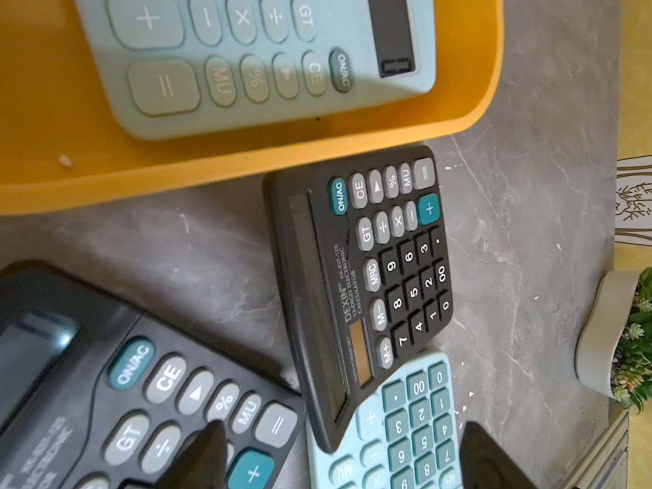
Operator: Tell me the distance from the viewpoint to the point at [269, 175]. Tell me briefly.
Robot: Looks like 0.14 m.
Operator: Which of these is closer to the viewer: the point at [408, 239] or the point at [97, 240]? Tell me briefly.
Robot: It looks like the point at [97, 240] is nearer.
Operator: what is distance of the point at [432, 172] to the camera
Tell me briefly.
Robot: The depth is 0.22 m.
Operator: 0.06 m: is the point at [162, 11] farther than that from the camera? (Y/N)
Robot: Y
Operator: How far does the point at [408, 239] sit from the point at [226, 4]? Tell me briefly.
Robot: Just about 0.14 m.
